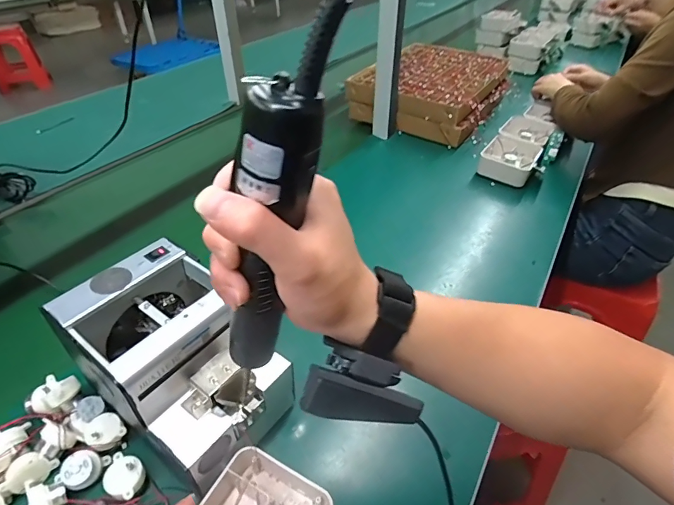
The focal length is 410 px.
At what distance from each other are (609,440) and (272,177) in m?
0.290

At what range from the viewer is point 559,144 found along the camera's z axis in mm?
852

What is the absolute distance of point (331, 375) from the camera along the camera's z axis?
9.43 inches

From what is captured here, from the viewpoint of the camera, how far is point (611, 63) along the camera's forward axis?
150.6 cm

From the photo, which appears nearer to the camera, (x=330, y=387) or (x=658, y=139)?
(x=330, y=387)

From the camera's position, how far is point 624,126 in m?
0.821

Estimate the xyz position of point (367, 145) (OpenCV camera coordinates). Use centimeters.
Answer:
(6.9, -24.6, 93.1)

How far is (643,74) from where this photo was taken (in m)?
0.700

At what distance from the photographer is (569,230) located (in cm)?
92.2

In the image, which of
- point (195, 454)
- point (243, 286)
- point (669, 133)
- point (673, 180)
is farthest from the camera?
point (673, 180)

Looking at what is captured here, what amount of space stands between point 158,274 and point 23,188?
1.763 feet

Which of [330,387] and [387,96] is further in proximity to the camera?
[387,96]

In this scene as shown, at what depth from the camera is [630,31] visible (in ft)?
4.873

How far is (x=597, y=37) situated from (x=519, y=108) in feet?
2.410

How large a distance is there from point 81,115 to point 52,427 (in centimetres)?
92.5

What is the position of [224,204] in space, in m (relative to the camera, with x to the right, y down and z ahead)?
(-0.054, -0.023, 0.196)

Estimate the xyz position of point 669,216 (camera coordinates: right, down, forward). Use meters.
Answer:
(0.673, -0.074, 0.821)

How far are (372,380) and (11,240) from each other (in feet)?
2.553

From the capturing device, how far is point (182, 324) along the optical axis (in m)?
0.343

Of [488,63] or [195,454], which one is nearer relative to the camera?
[195,454]

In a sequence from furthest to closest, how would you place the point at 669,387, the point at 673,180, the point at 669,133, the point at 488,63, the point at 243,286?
1. the point at 488,63
2. the point at 673,180
3. the point at 669,133
4. the point at 669,387
5. the point at 243,286

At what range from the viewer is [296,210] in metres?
0.214
